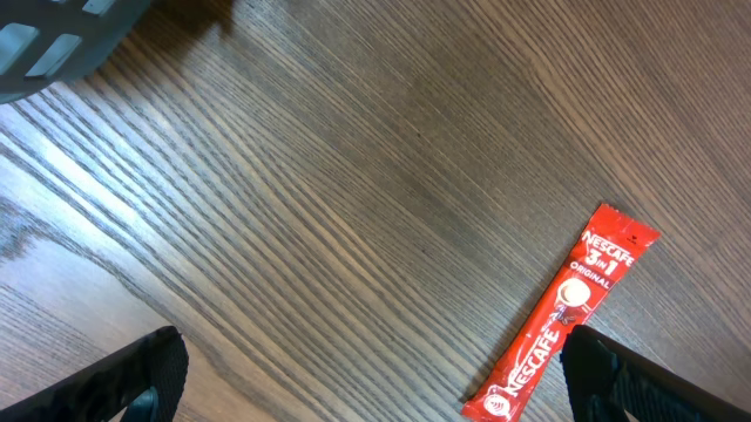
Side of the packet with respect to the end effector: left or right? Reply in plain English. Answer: In this image, the packet sits on the gripper's right.
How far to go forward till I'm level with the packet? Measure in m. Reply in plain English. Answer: The approach depth from the fingertips to the packet is about 0.117 meters.
